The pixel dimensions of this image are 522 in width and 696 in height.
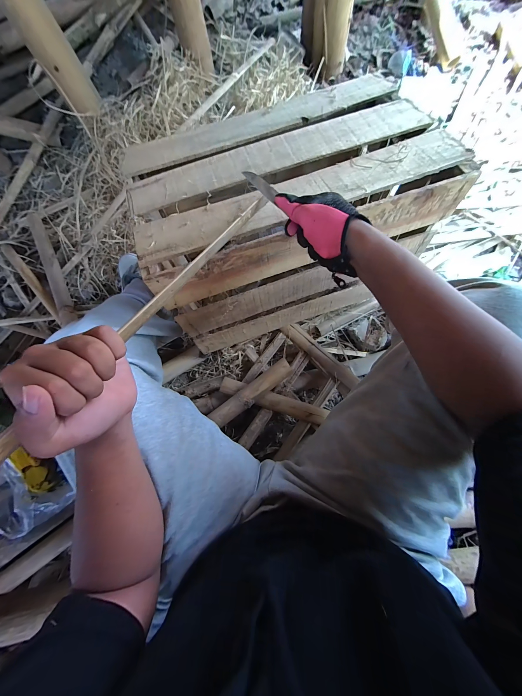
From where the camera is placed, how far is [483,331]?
9.66 inches

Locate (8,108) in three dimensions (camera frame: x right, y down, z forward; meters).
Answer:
(-1.028, -0.973, 1.003)

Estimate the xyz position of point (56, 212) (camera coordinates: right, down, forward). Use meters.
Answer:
(-0.769, -0.510, 0.928)

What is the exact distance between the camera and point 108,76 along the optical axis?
1115 millimetres

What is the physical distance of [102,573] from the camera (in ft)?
0.906

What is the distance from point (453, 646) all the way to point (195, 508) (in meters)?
0.292

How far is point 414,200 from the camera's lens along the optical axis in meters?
0.427

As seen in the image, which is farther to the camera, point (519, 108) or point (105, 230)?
point (519, 108)

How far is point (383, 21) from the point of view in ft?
3.523

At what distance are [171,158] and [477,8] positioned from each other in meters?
1.645

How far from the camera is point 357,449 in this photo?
0.358 m

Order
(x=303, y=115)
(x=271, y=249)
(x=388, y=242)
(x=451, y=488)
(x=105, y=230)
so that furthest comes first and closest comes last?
(x=105, y=230) → (x=303, y=115) → (x=271, y=249) → (x=451, y=488) → (x=388, y=242)

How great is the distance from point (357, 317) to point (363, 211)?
1.300 feet

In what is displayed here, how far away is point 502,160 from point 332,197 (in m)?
1.125

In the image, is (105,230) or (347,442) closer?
(347,442)

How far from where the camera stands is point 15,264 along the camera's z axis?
817 mm

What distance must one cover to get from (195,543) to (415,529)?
0.301 metres

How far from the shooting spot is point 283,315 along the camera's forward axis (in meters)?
0.657

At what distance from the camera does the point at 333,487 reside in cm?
36.7

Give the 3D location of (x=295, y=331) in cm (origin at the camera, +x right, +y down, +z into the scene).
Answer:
(9.9, -4.6, 71.0)

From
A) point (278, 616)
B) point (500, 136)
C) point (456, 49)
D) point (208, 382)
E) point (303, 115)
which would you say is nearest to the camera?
point (278, 616)

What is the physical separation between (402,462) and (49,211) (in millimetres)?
1326
